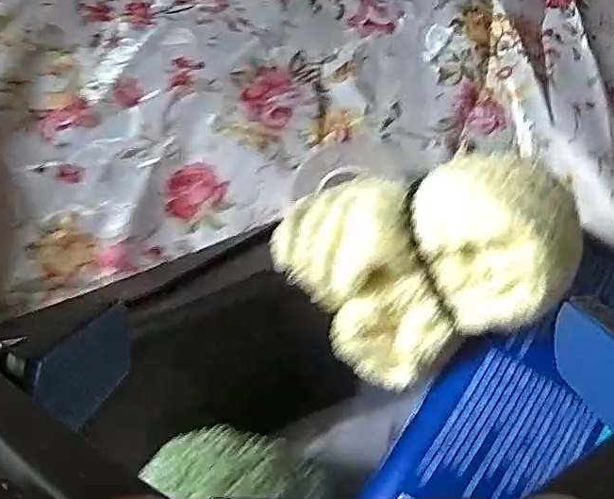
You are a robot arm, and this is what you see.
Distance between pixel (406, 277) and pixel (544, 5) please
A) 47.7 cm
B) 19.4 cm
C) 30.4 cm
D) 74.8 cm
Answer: B
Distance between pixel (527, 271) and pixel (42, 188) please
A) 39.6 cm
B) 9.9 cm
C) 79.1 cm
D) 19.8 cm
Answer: D
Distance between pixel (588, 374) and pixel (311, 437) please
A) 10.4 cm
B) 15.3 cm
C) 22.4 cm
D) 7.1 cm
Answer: B
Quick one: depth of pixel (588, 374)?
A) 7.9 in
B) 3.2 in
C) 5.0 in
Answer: C
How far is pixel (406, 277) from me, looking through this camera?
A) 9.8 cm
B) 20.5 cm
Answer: B
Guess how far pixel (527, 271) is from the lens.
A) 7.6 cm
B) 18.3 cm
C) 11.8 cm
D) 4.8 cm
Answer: B
